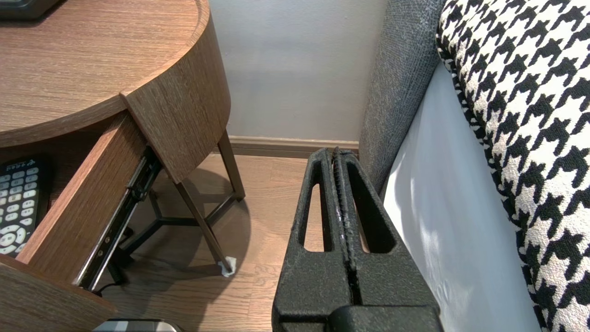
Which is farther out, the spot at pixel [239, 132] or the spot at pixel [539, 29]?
the spot at pixel [239, 132]

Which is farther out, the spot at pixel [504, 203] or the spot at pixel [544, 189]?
the spot at pixel [504, 203]

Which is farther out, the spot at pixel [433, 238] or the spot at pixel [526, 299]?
the spot at pixel [433, 238]

